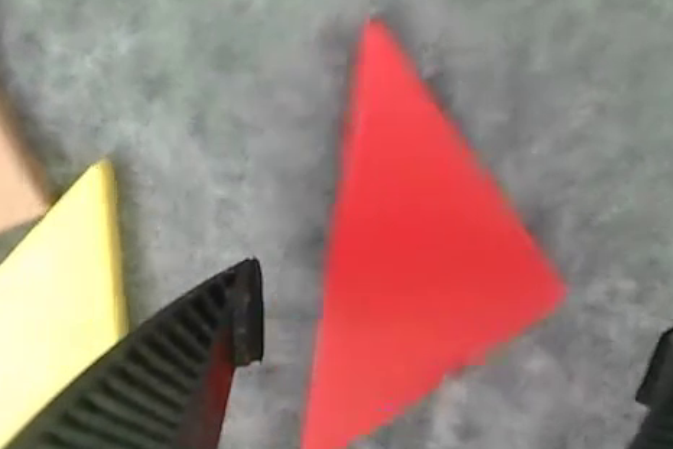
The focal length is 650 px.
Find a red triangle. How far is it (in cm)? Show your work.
Position in the image: (436, 273)
Endpoints: (331, 243), (556, 273)
Span in pixels = sqrt((556 - 331)**2 + (273 - 243)**2) = 227 px
Physical span ~ 4.8 cm
Distance from the camera = focal length * physical span / span in pixels = 650 * 4.8 / 227 = 13.7 cm
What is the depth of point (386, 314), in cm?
13.8
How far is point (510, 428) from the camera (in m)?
0.149
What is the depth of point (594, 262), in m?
0.141
